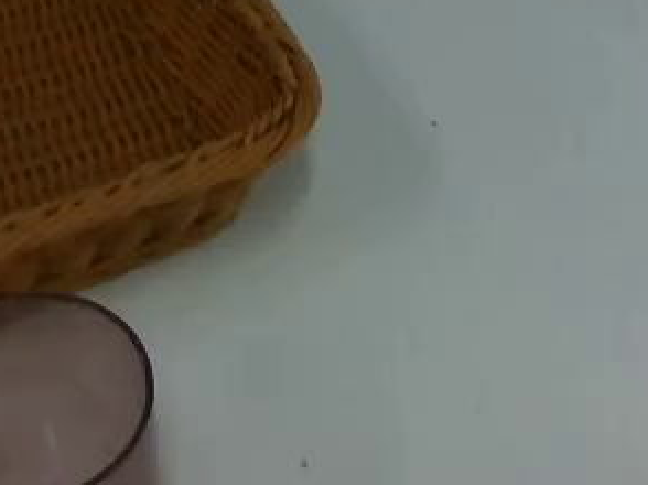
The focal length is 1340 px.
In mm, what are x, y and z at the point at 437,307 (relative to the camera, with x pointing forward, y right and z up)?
(492, 41, -24)

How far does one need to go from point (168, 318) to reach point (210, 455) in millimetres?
61

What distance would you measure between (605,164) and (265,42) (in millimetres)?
147

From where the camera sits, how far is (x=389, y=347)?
0.48m

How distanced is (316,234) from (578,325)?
0.10m

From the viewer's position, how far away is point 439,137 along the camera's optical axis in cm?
55.0

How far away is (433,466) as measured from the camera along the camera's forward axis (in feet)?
1.47

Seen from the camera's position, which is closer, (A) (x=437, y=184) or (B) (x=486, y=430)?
(B) (x=486, y=430)

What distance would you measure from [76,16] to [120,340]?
25.7 centimetres

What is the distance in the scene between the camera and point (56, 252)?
448 mm

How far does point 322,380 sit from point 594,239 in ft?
0.40

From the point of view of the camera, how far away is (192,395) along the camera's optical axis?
464 mm

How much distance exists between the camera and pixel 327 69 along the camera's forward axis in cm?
57.7

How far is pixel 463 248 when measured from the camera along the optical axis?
20.12 inches

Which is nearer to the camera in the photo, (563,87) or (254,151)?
(254,151)

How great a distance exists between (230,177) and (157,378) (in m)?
0.08

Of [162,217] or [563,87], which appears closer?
[162,217]

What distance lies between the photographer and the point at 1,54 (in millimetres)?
568

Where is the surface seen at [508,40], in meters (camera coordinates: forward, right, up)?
(0.590, 0.078, 0.087)

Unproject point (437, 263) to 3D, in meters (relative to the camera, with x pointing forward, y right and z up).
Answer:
(0.506, 0.042, -0.008)

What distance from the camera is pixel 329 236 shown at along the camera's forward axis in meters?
0.51
